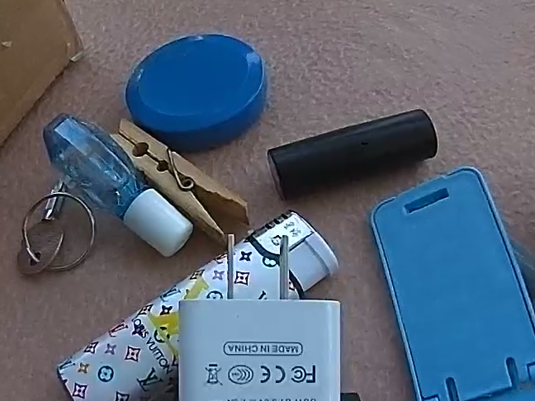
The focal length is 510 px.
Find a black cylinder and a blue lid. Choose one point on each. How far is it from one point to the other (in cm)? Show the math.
Black cylinder: pixel (383, 143), depth: about 14.6 cm
Blue lid: pixel (195, 91), depth: about 16.3 cm
Gap across the image: about 6.3 cm
Depth gap = 16.3 - 14.6 = 1.7 cm
Straight-line distance = sqrt(gap across the image^2 + depth gap^2) = sqrt(6.3^2 + 1.7^2) = 6.5 cm
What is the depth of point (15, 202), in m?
0.168
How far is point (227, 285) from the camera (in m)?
0.131
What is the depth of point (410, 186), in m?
0.155
